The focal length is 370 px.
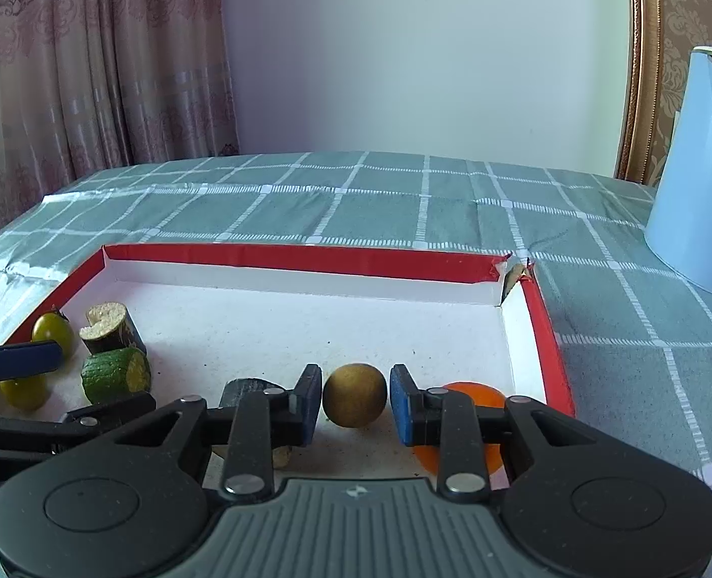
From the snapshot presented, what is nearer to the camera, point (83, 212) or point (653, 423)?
point (653, 423)

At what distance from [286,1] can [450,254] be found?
44.17 inches

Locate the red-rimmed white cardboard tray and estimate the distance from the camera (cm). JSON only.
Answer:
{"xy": [310, 253], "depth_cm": 24.4}

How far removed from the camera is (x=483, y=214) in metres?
0.359

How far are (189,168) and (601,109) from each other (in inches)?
36.63

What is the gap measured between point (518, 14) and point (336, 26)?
0.511 meters

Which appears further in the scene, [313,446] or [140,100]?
[140,100]

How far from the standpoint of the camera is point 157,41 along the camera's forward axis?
86.2cm

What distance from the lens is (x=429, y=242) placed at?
0.317m

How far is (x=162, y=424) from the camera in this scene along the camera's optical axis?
77 millimetres

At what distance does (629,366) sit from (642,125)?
0.752 m

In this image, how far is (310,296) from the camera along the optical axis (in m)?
0.251

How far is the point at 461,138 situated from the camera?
0.943 meters

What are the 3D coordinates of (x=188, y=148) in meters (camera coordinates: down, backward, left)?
(-0.476, -1.123, 0.567)

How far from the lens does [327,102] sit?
1.051 meters

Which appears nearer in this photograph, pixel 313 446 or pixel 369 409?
pixel 369 409

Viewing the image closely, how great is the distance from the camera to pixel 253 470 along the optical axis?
0.199 feet

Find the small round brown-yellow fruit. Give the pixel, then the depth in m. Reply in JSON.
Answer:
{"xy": [355, 395], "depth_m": 0.134}

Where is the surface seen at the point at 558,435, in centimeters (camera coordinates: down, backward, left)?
(3.4, -7.3, -4.7)
